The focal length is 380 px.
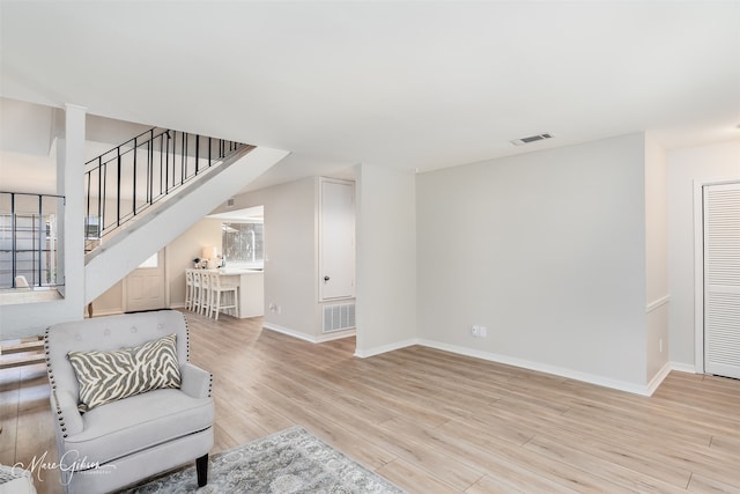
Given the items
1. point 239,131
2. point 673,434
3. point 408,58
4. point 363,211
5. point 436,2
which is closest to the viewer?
point 436,2

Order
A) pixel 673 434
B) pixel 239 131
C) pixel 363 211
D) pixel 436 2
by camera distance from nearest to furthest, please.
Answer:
1. pixel 436 2
2. pixel 673 434
3. pixel 239 131
4. pixel 363 211

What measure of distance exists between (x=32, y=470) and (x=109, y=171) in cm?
476

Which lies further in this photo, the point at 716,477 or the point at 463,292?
the point at 463,292

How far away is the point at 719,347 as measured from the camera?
3967mm

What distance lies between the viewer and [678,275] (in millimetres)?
4188

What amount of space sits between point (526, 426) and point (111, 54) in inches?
148

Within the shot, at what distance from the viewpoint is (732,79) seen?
8.09 feet

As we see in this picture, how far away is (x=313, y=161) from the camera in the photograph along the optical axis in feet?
15.6

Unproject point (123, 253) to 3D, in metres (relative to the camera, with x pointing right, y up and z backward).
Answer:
(-2.15, -0.06, -3.29)

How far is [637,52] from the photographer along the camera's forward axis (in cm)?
212

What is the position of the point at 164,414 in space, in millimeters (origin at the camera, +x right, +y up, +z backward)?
(-1121, -916, -2064)

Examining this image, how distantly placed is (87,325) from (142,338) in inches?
13.0

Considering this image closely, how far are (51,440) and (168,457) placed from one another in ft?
4.66

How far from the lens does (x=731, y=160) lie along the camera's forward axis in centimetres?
390

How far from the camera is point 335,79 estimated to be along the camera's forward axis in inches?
97.1

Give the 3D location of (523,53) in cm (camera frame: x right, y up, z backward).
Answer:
(87, 109, -214)

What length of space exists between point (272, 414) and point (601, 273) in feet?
11.2

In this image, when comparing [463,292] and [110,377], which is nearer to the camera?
[110,377]

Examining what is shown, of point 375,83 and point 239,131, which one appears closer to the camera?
point 375,83

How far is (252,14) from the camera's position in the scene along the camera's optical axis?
5.85ft

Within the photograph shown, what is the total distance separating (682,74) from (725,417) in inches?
107

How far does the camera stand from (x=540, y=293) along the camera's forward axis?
4250 millimetres
